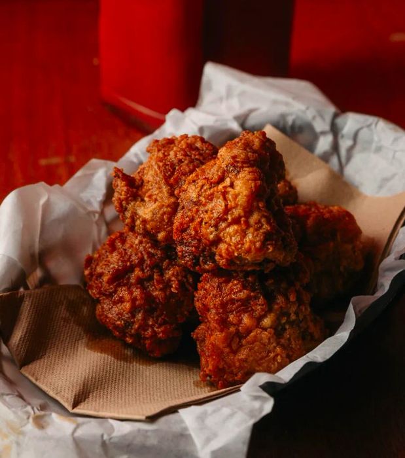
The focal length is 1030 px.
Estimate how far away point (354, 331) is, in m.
0.509
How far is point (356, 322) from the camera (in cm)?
51.0
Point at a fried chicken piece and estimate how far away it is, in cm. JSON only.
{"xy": [235, 209], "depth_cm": 49.5}
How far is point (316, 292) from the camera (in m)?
0.573
